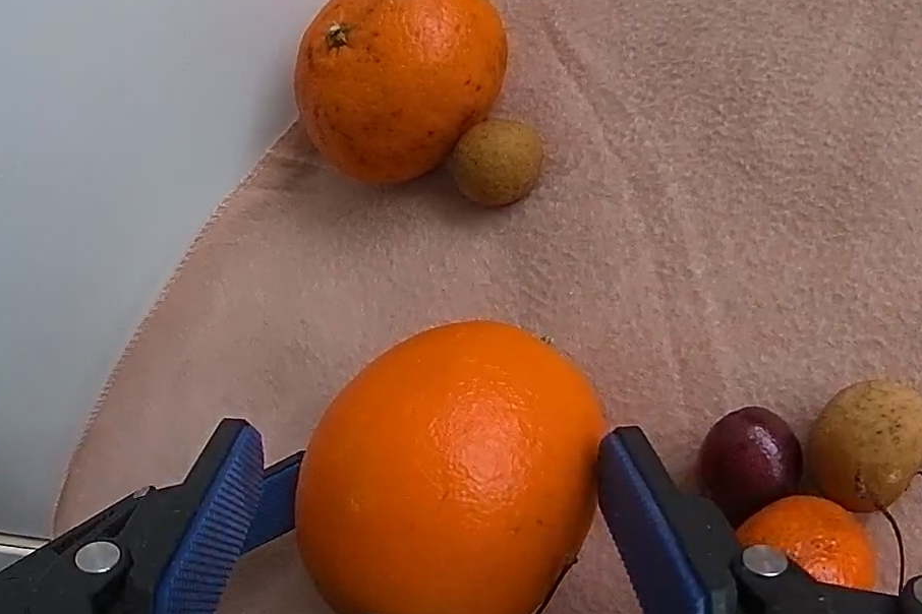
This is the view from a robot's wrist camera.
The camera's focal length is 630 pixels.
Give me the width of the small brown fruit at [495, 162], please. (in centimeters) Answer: 2.6 cm or so.
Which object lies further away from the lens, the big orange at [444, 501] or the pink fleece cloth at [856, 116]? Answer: The pink fleece cloth, by depth.
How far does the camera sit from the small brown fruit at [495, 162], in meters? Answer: Somewhere near 0.174 m.
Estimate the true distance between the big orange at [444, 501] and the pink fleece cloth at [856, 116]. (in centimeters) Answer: roughly 13.9 cm
